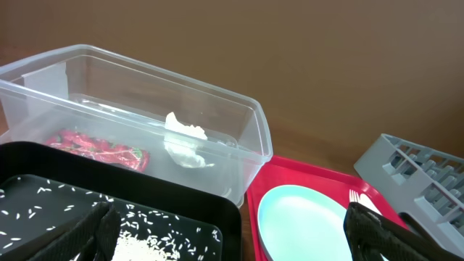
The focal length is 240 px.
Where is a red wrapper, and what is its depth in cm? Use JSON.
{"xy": [119, 155], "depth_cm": 32.0}
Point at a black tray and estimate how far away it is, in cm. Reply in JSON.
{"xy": [47, 167], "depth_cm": 26.8}
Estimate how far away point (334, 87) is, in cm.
60.7
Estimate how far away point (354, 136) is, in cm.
68.3
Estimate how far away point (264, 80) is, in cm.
59.5
